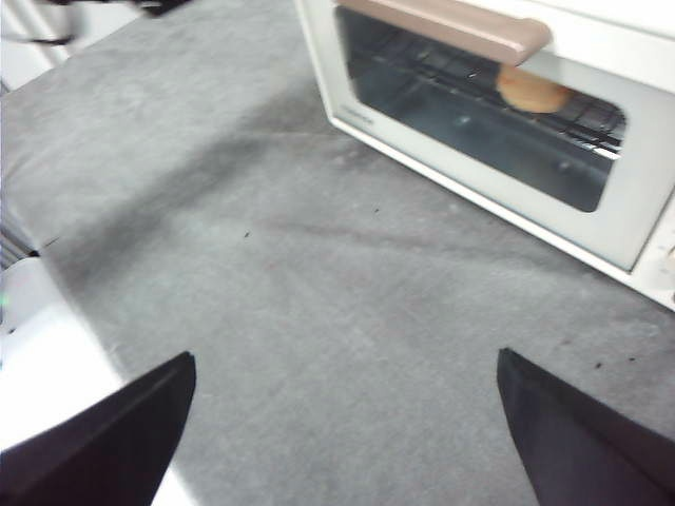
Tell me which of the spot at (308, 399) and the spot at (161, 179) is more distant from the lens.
spot at (161, 179)
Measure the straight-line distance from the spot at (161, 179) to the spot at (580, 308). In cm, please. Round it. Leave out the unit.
42
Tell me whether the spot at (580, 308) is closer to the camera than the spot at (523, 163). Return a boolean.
True
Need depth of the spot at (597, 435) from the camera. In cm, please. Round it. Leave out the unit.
8
